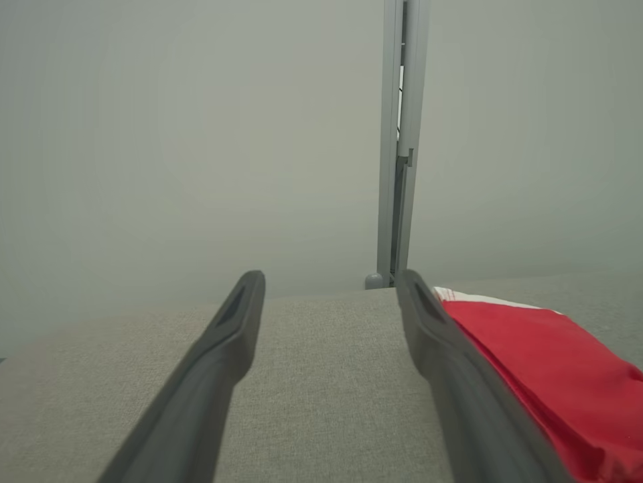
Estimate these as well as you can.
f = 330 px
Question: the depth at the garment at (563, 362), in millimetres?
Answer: 218 millimetres

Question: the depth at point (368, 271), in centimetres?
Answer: 73.0 centimetres

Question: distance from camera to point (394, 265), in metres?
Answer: 0.743 metres

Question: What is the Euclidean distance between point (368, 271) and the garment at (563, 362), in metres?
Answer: 0.517 metres

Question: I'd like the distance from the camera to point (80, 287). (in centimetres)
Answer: 73.3 centimetres

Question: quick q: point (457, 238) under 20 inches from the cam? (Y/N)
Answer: N

